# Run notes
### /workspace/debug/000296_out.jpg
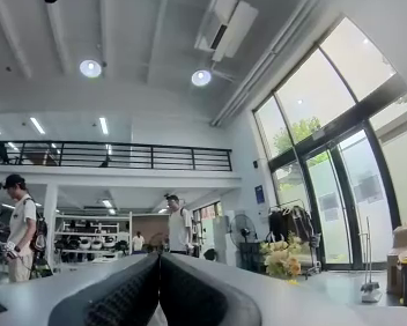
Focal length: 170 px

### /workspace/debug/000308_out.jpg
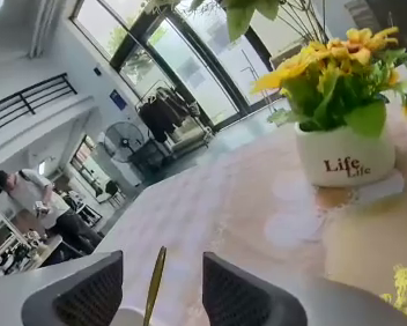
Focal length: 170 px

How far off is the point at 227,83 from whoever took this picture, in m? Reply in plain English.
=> Its depth is about 2.96 m.
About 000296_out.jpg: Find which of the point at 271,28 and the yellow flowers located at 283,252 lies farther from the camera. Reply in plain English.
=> The point at 271,28 is the farther one.
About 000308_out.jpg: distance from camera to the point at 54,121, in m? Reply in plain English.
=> Estimated at 2.79 m.
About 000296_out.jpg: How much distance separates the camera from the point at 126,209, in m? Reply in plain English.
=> Somewhere near 7.15 m.
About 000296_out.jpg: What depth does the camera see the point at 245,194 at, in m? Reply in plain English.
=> It's about 5.08 m away.
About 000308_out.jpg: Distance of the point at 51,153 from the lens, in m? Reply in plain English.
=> I'd say 4.21 m.
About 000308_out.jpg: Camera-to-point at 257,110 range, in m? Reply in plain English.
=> Looks like 3.05 m.
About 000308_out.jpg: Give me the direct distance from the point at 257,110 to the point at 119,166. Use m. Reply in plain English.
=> Close to 3.38 m.
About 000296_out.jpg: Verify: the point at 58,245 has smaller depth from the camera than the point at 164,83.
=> Yes.
